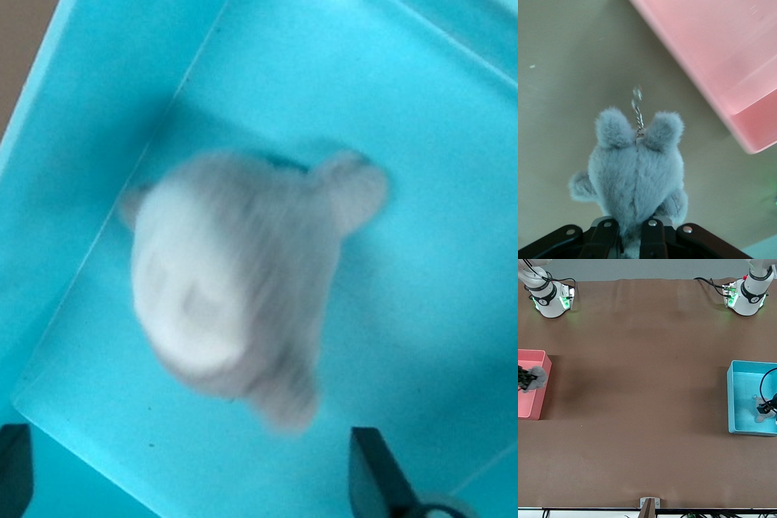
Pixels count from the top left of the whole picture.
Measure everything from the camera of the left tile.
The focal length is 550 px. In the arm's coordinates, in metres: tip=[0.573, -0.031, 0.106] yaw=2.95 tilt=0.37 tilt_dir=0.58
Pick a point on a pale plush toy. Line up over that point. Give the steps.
Pale plush toy: at (234, 288)
Spot straight below the gripper: (264, 303)
Offset right in the image ≈ 0.008 m, ignoring height (the point only appears left of the landing spot because of the viewpoint)
Offset up in the image ≈ 0.045 m
Image right, in the arm's axes = (cos(yaw), sin(yaw)) = (cos(2.95), sin(2.95)) = (-0.982, 0.190)
Image up, in the arm's axes = (-sin(yaw), cos(yaw)) = (-0.190, -0.982)
Move = offset right * image right + offset up * image up = 0.008 * (-0.982, 0.190) + 0.045 * (-0.190, -0.982) = (-0.016, -0.043) m
Target = tip + move = (0.573, -0.031) + (-0.016, -0.043) = (0.557, -0.074) m
Distance to move = sqrt((-0.016)^2 + (-0.043)^2) = 0.046 m
Lined up to begin with (within 0.02 m)? 0.046 >= 0.02, so no
